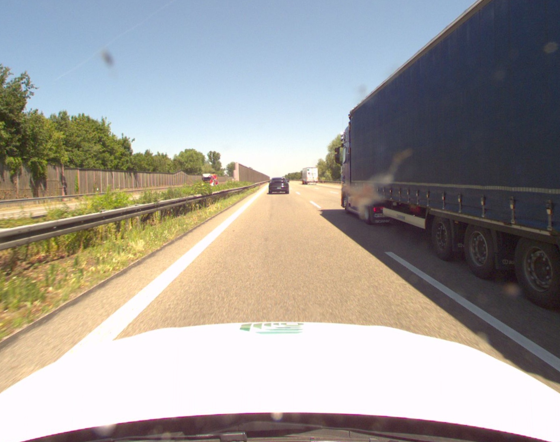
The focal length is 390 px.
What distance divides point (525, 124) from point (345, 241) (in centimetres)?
530

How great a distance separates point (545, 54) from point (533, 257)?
2.30 meters

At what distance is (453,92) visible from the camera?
6.42 meters

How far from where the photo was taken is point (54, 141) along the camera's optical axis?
1652 inches

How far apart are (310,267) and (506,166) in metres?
3.30

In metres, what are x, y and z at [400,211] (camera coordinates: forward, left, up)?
(11.16, -3.35, 0.32)

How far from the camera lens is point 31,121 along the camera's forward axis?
39.9m

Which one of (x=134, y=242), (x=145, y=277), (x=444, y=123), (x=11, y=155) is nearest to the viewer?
(x=145, y=277)

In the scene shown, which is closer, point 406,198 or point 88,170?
point 406,198

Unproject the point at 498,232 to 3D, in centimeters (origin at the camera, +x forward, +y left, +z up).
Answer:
(575, -309, -14)

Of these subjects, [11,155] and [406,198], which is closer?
[406,198]

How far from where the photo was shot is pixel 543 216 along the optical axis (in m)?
4.48

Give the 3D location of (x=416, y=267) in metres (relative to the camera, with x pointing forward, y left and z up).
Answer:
(6.73, -2.23, -0.72)

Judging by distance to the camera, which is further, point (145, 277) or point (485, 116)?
point (145, 277)

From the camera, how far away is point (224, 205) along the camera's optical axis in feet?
70.6

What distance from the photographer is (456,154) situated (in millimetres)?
6462

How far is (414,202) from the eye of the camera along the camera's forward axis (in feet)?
27.6

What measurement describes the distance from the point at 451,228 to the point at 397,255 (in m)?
1.22

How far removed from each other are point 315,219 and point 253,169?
64192mm

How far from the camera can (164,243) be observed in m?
9.45

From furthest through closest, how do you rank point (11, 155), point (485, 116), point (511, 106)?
point (11, 155)
point (485, 116)
point (511, 106)

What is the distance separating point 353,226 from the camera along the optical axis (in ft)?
40.7

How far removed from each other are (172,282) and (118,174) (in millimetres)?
56899
